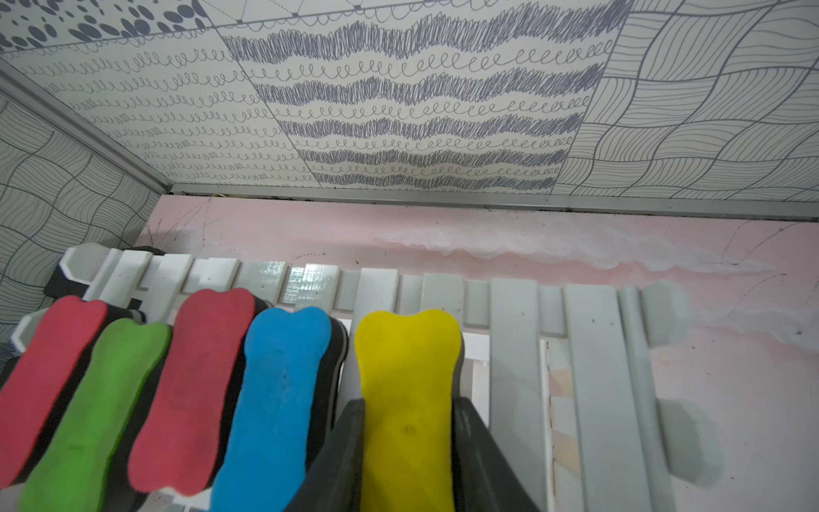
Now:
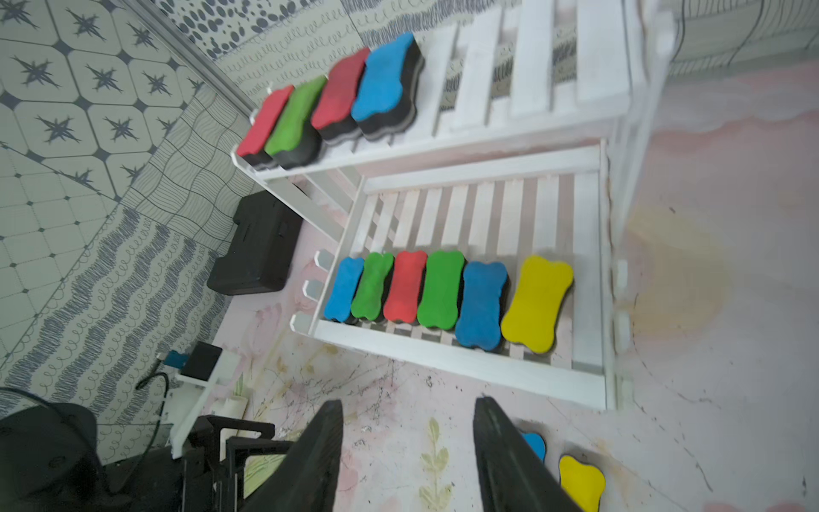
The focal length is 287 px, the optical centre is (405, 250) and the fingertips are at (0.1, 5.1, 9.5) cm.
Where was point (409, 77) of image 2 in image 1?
[325, 408]
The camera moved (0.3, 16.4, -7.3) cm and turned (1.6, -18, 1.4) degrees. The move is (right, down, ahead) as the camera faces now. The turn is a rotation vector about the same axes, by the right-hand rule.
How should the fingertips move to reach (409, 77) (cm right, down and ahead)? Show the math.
In image 1: (325, 408)
Lens distortion: small
Without the rotation = (325, 408) rotated by (-1.6, 18, -1.4) degrees = (421, 414)
Shift in y = 414 - 77 = 337 px
Pixels from centre = 414 - 250 = 164 px
Depth = (focal length * move down - pixels from centre * move ahead) / shift = (287 * 16.4 - 164 * (-7.3)) / 337 = (4706.8 - (-1197.2)) / 337 = 5904 / 337 = 17.5 cm
Right of the camera: about 0.2 cm
Down from the camera: about -9.9 cm
Offset = (right, down, depth) - fingertips = (0.2, -9.9, 17.5) - (0.1, 5.1, 9.5) = (0.1, -15.0, 8.0) cm
Between the fingers? no
